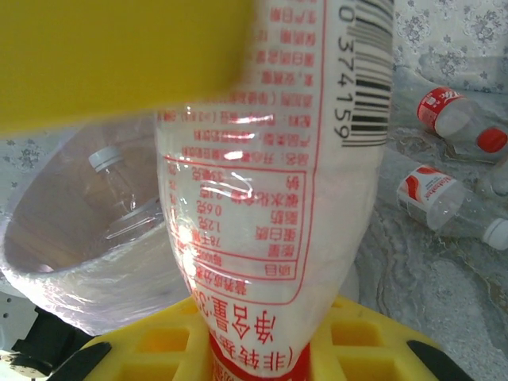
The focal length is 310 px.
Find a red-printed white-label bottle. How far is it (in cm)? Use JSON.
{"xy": [262, 199], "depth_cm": 5.5}
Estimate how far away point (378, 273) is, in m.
0.395
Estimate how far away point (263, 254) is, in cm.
5.7
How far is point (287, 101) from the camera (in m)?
0.052
